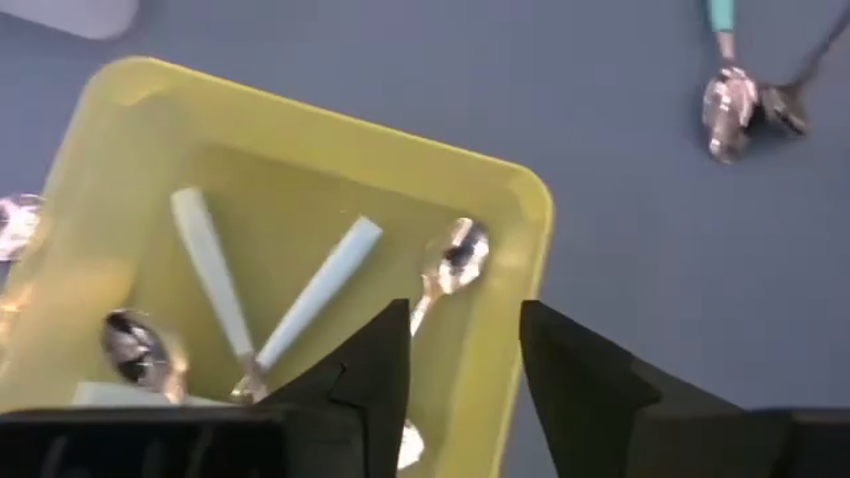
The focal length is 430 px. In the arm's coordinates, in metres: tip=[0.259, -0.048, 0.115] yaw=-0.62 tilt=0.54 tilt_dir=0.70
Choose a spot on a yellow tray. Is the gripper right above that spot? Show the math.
Yellow tray: pixel (533, 199)
Where the gripper would land: (414, 319)
Error right in the image ≈ 0.045 m
Error up in the image ≈ 0.051 m
Image right, in the arm's axes = (cos(yaw), sin(yaw)) = (cos(-0.62), sin(-0.62)) = (0.814, -0.581)
Image up, in the arm's axes = (-sin(yaw), cos(yaw)) = (0.581, 0.814)
Move = error right × image right + error up × image up = 0.045 × (0.814, -0.581) + 0.051 × (0.581, 0.814) = (0.066, 0.015) m
Target = tip + move = (0.259, -0.048) + (0.066, 0.015) = (0.325, -0.033) m
Distance to move = √(0.066² + 0.015²) = 0.068 m
Lined up (within 0.02 m)? 0.068 ≥ 0.02, so no
